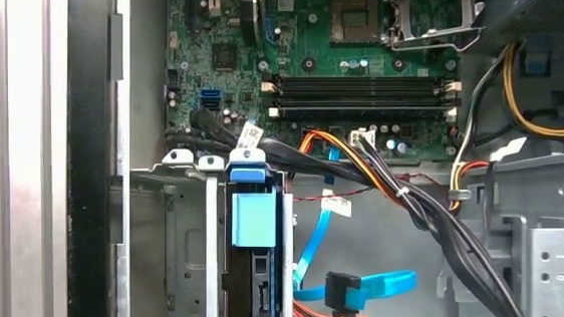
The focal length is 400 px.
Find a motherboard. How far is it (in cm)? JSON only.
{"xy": [290, 46], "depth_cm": 33.5}
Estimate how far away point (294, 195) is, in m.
0.286
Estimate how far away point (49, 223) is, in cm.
35.9
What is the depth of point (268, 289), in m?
0.201
